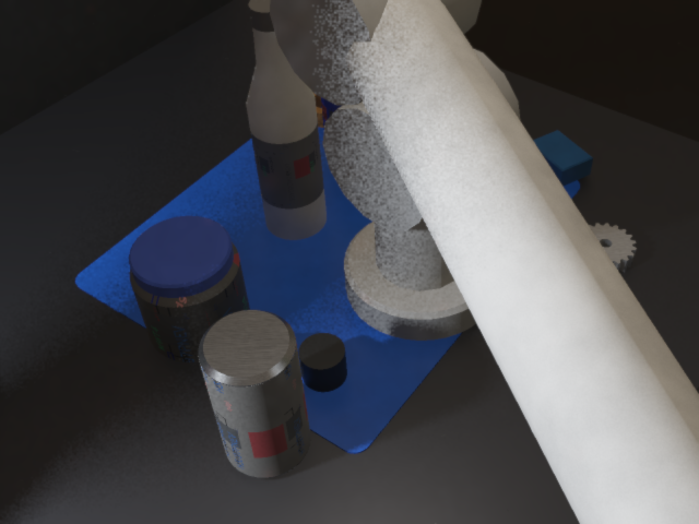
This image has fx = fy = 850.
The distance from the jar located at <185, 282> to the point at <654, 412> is 380 mm.
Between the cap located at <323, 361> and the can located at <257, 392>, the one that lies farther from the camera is the cap.
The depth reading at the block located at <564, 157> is 843 mm.
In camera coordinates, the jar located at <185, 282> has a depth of 651 mm.
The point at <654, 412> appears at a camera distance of 380 mm.
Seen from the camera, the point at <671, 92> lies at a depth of 2512 mm.
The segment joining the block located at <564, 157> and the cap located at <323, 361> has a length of 342 mm.
